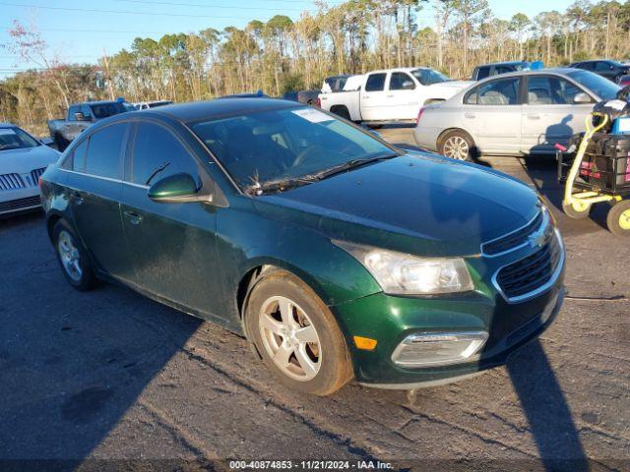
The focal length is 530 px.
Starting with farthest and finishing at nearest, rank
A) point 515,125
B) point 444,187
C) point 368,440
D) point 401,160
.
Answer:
point 515,125, point 401,160, point 444,187, point 368,440

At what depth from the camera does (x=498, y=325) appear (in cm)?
266

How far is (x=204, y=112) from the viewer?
3986mm

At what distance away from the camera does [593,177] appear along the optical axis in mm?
5480

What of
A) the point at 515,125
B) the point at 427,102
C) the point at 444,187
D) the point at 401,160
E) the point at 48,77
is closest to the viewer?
the point at 444,187

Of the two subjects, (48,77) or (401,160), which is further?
(48,77)

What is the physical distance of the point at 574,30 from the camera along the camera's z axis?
40031mm

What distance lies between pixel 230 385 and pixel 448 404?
130cm

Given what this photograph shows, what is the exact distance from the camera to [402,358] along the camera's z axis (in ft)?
8.70

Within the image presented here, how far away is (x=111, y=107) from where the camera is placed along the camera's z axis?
18.3 metres

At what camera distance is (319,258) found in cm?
274

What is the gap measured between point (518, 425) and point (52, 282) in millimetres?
4706

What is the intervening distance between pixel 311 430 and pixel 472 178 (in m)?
1.87

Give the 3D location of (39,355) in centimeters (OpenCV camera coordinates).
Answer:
(-204, 89, 396)

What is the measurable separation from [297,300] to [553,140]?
6.83 metres

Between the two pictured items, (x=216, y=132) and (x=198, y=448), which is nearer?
(x=198, y=448)

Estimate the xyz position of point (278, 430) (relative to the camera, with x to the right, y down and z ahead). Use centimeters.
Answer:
(-20, 103, 283)

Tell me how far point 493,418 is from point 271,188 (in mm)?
1812

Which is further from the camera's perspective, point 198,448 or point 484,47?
point 484,47

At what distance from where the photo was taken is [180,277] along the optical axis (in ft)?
12.0

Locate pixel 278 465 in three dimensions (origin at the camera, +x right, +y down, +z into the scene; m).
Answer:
(-0.18, 1.11, 2.58)

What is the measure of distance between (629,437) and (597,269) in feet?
7.64

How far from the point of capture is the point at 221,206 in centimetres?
327
